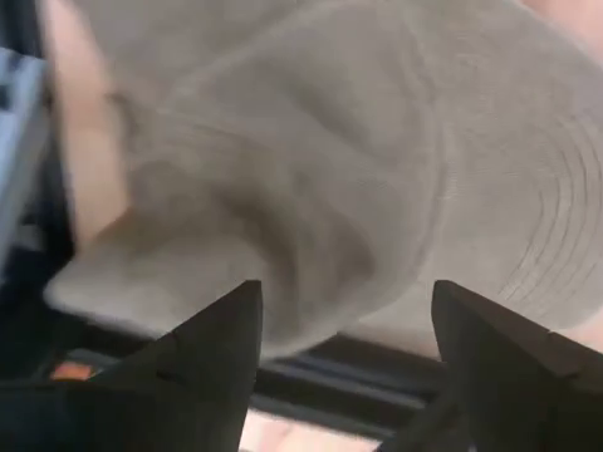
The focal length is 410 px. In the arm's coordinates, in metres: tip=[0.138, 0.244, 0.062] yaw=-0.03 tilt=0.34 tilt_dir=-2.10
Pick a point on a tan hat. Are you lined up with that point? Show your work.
Tan hat: pixel (392, 177)
Where the gripper would land: (368, 182)
Gap right in the picture ~ 0.009 m
Gap up in the picture ~ 0.002 m
Picture right, in the arm's axes = (cos(yaw), sin(yaw)) = (cos(-0.03), sin(-0.03)) = (1.000, -0.030)
Picture up, in the arm's axes = (-sin(yaw), cos(yaw)) = (0.030, 1.000)
Move = gap right * picture right + gap up * picture up = 0.009 * (1.000, -0.030) + 0.002 * (0.030, 1.000) = (0.009, 0.002) m
Goal = tip + move = (0.138, 0.244) + (0.009, 0.002) = (0.147, 0.246) m
Length of the move = sqrt(0.009**2 + 0.002**2) = 0.009 m
Lined up (within 0.02 m)? 0.009 < 0.02, so yes
